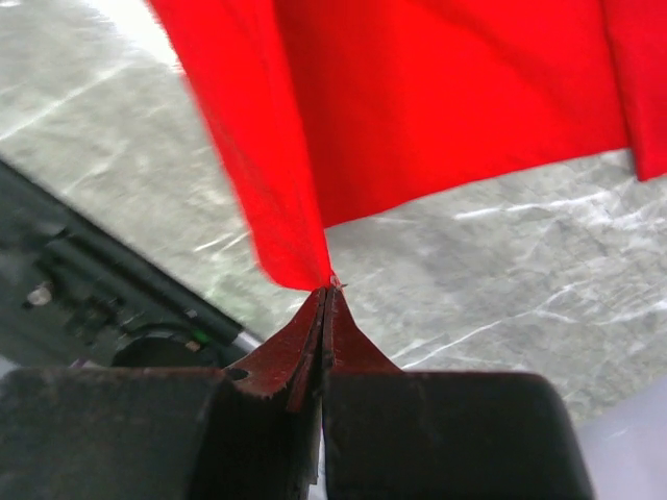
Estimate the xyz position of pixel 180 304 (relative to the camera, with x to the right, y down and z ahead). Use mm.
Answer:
(-100, 35, 254)

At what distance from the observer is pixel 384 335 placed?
0.263m

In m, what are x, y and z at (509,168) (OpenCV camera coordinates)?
(0.088, -0.042, 0.214)

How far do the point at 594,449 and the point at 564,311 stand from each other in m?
0.137

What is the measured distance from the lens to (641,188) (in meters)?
0.219

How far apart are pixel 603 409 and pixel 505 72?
0.809 feet

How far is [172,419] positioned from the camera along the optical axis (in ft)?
0.103

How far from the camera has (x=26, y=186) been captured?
223mm

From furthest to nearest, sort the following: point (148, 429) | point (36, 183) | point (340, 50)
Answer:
point (36, 183), point (340, 50), point (148, 429)

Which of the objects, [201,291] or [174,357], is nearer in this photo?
[174,357]

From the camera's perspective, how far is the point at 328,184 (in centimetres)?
21.9

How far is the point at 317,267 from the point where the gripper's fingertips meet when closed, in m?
0.080

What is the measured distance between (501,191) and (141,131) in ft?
0.634

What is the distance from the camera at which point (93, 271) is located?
23.8 centimetres

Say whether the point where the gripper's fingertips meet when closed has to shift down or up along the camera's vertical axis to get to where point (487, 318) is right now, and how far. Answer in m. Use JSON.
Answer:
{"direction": "down", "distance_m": 0.026}

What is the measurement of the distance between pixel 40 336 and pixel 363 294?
0.208m

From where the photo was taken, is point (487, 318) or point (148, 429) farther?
point (487, 318)

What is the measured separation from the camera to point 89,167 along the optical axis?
219mm

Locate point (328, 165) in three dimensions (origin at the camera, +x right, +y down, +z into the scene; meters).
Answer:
(-0.007, -0.043, 0.214)

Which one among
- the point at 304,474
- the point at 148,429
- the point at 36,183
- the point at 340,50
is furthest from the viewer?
the point at 36,183

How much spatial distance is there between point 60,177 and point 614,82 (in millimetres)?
289

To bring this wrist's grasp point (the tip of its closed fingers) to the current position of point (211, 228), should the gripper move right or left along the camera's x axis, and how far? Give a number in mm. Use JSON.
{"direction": "left", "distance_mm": 69}

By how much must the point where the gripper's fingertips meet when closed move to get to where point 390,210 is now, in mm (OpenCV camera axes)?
(32, -39, 78)

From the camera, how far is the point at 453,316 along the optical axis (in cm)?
25.6

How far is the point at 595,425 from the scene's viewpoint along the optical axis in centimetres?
29.7

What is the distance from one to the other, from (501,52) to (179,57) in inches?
6.00
